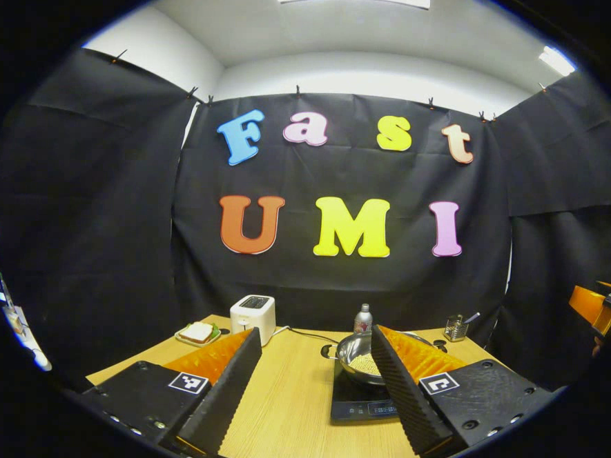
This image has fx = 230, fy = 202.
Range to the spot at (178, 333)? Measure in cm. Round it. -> about 59 cm
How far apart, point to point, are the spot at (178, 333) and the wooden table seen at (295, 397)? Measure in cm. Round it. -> about 47 cm
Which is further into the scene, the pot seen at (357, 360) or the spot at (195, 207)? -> the spot at (195, 207)
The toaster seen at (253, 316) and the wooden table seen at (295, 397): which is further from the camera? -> the toaster
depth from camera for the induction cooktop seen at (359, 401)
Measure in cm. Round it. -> about 31 cm
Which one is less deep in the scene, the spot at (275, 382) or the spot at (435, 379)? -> the spot at (435, 379)
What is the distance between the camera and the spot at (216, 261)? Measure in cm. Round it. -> about 94 cm
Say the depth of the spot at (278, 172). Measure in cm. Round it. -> about 97 cm
